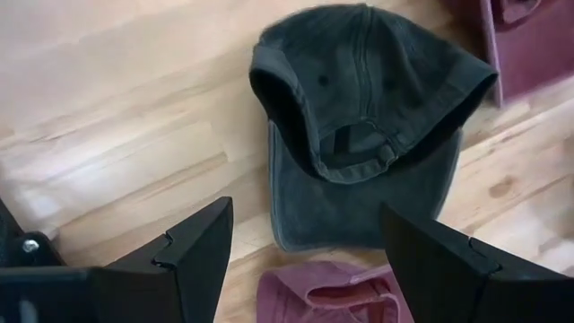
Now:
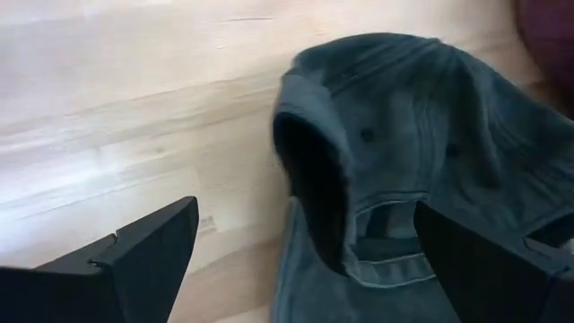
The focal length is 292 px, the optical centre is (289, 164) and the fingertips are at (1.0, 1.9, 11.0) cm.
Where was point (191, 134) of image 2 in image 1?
[201, 96]
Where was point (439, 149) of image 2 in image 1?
[376, 83]
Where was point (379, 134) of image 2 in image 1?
[331, 78]
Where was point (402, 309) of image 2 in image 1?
[363, 198]
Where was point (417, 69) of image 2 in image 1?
[351, 27]
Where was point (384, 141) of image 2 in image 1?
[334, 83]
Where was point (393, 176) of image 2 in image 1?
[343, 106]
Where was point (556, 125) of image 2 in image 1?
[451, 53]
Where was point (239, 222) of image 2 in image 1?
[242, 153]
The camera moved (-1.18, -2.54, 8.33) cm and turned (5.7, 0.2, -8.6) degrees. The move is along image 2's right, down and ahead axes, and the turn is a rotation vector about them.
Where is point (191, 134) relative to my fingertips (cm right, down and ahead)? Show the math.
In image 1: (201, 96)
Lens distortion: small
Corrected for the turn = (201, 96) rotated by (-5.7, -0.2, 8.6) degrees = (210, 114)
Shift in y = 114 − 134 = -20 px
Pixels from centre = 114 − 164 = -50 px
Depth = (focal length × move down − pixels from centre × move ahead) ÷ shift = (292 × (-2.54) − (-50) × 8.33) ÷ (-20) = (-741.68 − (-416.5)) ÷ (-20) = -325.18 ÷ (-20) = 16.3 cm
Right of the camera = (x − centre x) × depth ÷ focal length = (191 − 289) × 16.3 ÷ 292 = -5.5 cm
Down from the camera = (y − centre y) × depth ÷ focal length = (134 − 164) × 16.3 ÷ 292 = -1.7 cm
From the fingertips = (right, down, depth) − fingertips = (-5.5, -1.7, 16.3) − (1.0, 1.9, 11.0) = (-6.5, -3.6, 5.3) cm
Between the fingers? no
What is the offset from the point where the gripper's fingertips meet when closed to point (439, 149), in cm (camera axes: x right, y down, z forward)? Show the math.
In image 1: (376, 83)
Lens distortion: small
Corrected for the turn = (376, 83) rotated by (-5.7, -0.2, 8.6) degrees = (382, 127)
Shift in x = 382 − 439 = -57 px
Pixels from centre = 382 − 289 = 93 px
Depth = (focal length × move right − pixels from centre × move ahead) ÷ shift = (292 × (-1.18) − 93 × 8.33) ÷ (-57) = (-344.56 − 774.69) ÷ (-57) = -1119.25 ÷ (-57) = 19.6 cm
Right of the camera = (x − centre x) × depth ÷ focal length = (439 − 289) × 19.6 ÷ 292 = 10.1 cm
Down from the camera = (y − centre y) × depth ÷ focal length = (149 − 164) × 19.6 ÷ 292 = -1.0 cm
From the fingertips = (right, down, depth) − fingertips = (10.1, -1.0, 19.6) − (1.0, 1.9, 11.0) = (9.1, -2.9, 8.6) cm
Between the fingers? no
